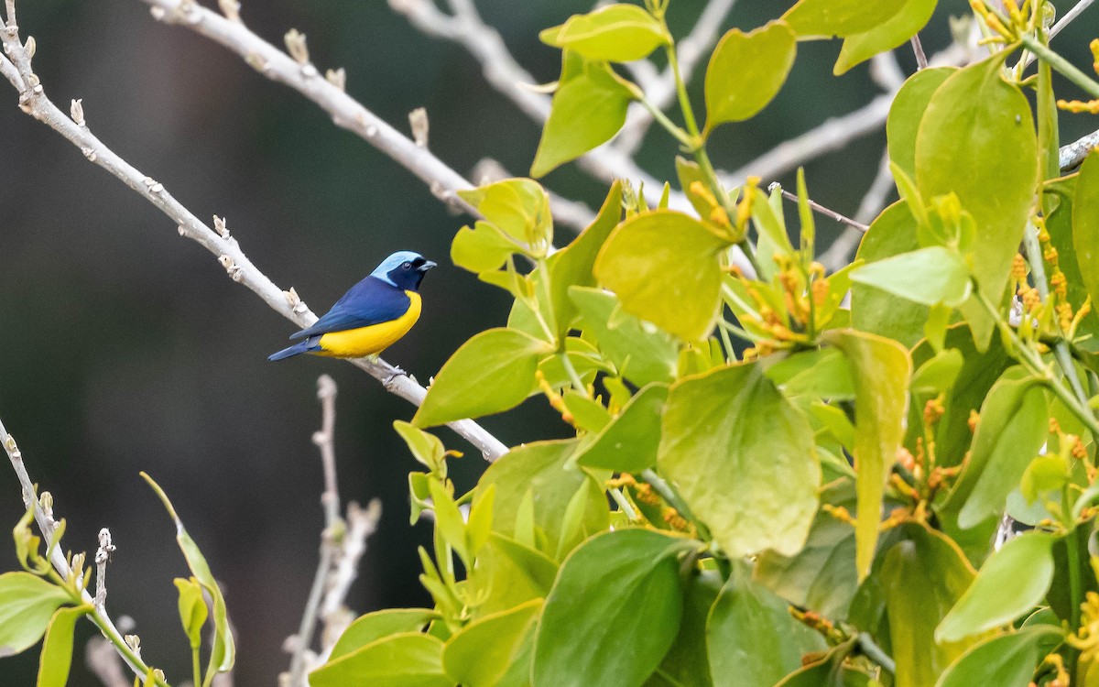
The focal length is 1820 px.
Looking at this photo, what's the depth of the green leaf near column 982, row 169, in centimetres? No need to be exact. 98
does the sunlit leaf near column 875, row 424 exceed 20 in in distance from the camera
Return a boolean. True
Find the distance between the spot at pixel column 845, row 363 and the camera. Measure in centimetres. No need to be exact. 93
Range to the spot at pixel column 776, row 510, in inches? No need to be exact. 37
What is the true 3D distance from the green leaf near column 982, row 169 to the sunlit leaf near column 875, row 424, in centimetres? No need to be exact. 16
